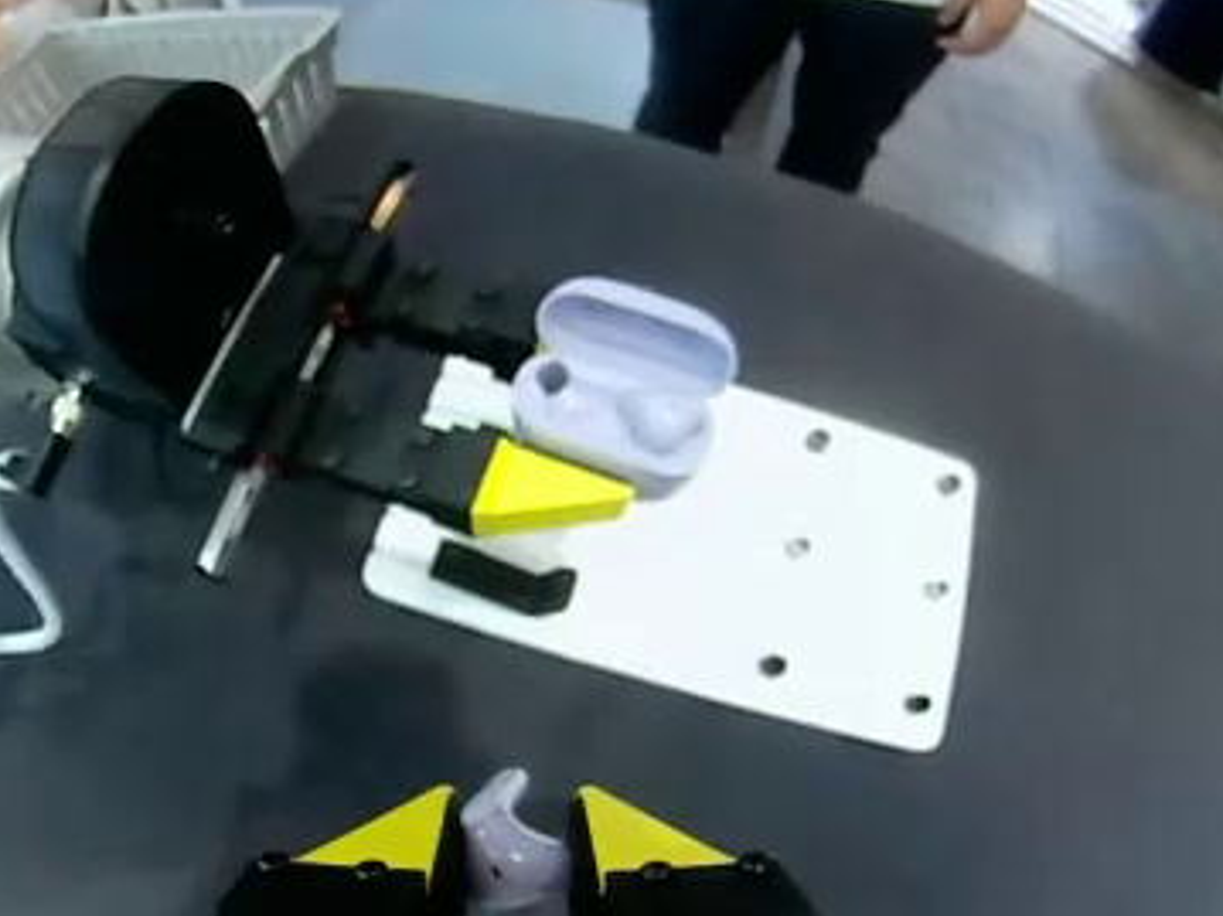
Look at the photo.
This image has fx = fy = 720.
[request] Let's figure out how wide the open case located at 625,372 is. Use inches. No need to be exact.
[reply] About 2 inches, judging by the image.
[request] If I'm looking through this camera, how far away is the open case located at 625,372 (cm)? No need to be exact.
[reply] It's 17 centimeters away.
